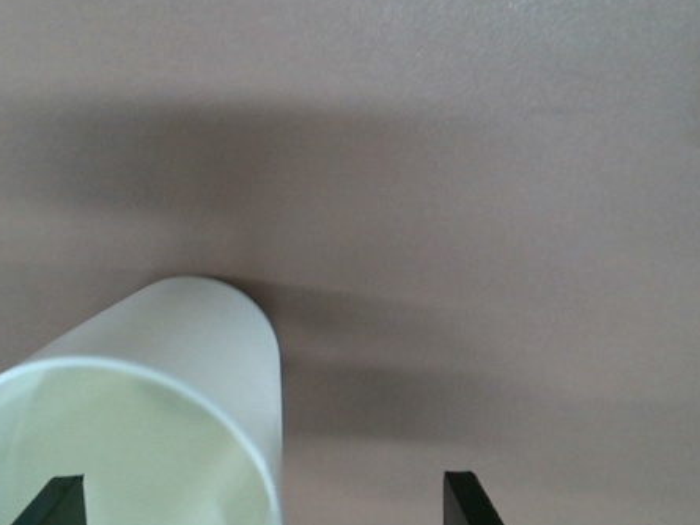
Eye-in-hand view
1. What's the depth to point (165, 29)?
The image puts point (165, 29) at a depth of 17.3cm.
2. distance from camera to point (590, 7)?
From the lens, point (590, 7) is about 17.2cm away.
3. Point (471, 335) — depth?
The estimated depth of point (471, 335) from the camera is 20.1cm.
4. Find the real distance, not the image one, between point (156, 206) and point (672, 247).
Point (156, 206) and point (672, 247) are 16.0cm apart.
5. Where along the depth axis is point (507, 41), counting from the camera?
The depth of point (507, 41) is 17.4cm.
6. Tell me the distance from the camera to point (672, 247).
The estimated depth of point (672, 247) from the camera is 19.2cm.
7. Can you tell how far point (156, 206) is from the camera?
The camera is separated from point (156, 206) by 18.9cm.
